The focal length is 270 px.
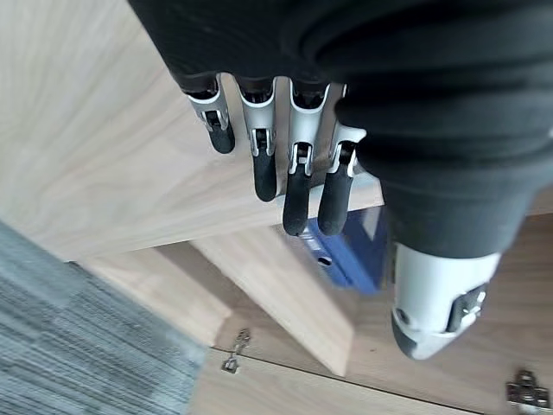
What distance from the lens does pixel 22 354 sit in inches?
19.32

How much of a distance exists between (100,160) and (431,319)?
27.0cm

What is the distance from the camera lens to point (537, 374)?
0.338m

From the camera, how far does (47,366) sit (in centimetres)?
51.6

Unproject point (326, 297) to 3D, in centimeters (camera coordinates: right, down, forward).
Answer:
(7.8, 13.4, 47.9)

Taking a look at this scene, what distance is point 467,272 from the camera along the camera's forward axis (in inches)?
2.38

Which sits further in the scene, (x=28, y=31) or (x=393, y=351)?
(x=393, y=351)

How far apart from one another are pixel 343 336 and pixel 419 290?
48.8 cm

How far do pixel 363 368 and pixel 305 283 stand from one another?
0.188 meters

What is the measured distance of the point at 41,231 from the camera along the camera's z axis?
1.550 feet

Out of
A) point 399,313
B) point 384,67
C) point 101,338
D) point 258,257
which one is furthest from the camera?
point 101,338

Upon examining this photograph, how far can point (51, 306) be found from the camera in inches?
21.09

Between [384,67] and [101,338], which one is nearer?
[384,67]

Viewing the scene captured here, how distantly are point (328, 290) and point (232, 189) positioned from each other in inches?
14.06

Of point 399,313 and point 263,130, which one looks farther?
point 263,130

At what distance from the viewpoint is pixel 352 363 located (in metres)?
0.487

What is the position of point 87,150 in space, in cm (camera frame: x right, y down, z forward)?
(-16.7, -6.1, 23.6)

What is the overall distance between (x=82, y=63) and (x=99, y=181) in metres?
0.138

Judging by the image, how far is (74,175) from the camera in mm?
282

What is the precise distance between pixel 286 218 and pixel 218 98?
6.3 cm

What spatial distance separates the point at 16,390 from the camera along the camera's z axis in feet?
1.565

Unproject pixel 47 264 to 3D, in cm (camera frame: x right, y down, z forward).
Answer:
(-46.3, 8.6, 54.3)

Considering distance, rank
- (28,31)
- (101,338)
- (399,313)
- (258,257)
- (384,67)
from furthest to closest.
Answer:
(101,338) > (258,257) > (28,31) > (399,313) > (384,67)
